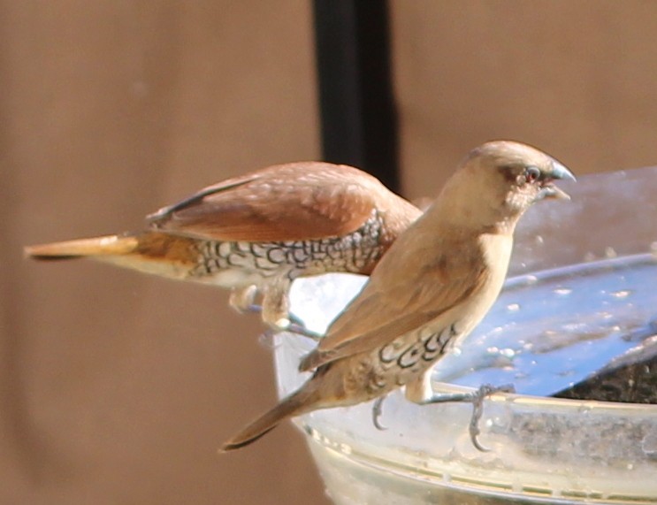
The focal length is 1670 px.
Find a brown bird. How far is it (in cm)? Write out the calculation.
Pixel: (261, 233)
Edges: (27, 255), (420, 212)
Size in the image = √((420 − 27)² + (255 − 212)²) = 395 px
True size ≈ 10.5 cm
Depth = focal length × true size / size in the image = 1670 × 10.5 / 395 = 44.4 cm
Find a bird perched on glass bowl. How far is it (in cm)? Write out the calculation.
Pixel: (424, 289)
Edges: (233, 448), (544, 154)
Size in the image = √((544 − 233)² + (448 − 154)²) = 428 px
True size ≈ 10.0 cm
Depth = focal length × true size / size in the image = 1670 × 10.0 / 428 = 39.0 cm
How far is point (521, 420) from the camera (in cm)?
38.0
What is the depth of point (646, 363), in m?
0.457
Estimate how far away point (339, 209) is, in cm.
44.2
